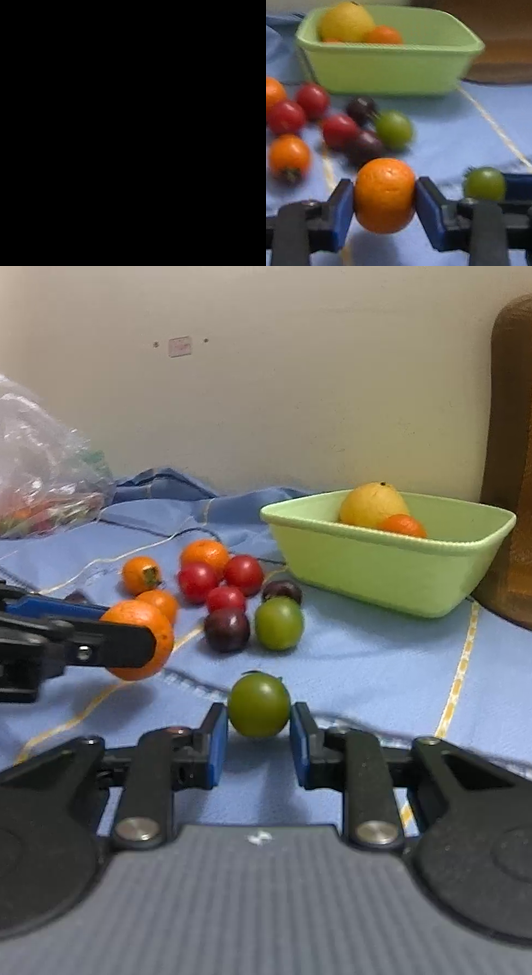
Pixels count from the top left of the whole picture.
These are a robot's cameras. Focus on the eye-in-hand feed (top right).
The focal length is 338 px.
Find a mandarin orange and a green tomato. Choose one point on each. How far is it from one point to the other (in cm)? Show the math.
Mandarin orange: at (383, 186), depth ≈ 14.3 cm
Green tomato: at (484, 184), depth ≈ 18.7 cm
Gap across the image ≈ 5.8 cm
Depth gap = 18.7 - 14.3 = 4.4 cm
Distance = sqrt(gap across the image^2 + depth gap^2) = sqrt(5.8^2 + 4.4^2) = 7.3 cm
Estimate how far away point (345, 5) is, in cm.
37.1
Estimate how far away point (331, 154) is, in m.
0.238
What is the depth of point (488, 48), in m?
0.451
